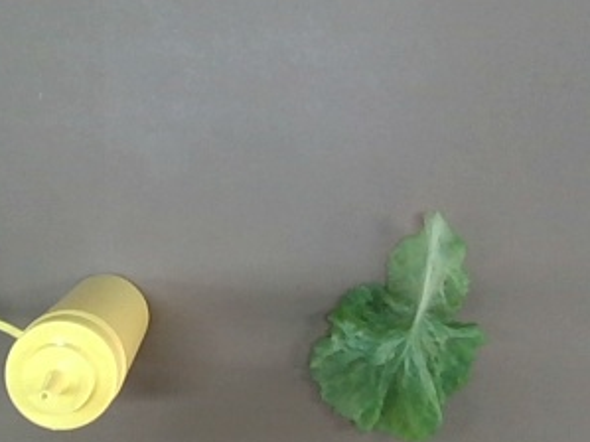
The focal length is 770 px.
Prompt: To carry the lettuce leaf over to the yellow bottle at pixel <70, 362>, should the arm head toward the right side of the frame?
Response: no

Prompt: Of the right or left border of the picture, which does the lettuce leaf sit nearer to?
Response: right

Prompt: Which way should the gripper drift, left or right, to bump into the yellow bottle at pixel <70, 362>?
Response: left

